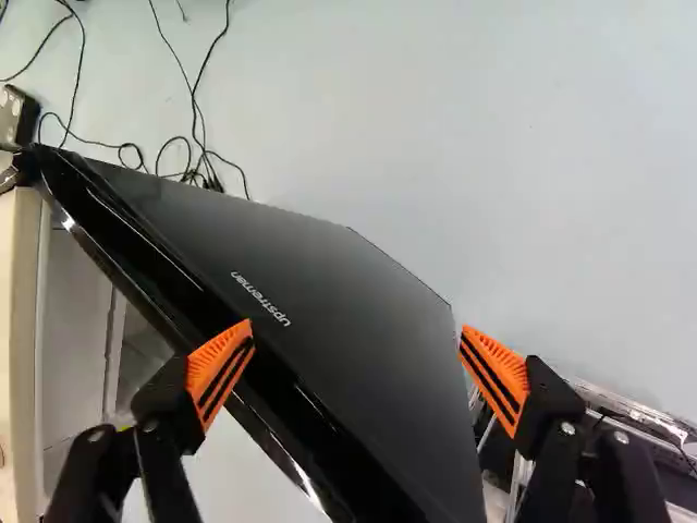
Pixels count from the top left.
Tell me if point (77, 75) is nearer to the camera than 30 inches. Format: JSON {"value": false}
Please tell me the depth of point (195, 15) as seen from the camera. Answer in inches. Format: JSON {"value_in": 44.2}
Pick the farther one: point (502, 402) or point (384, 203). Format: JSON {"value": "point (384, 203)"}
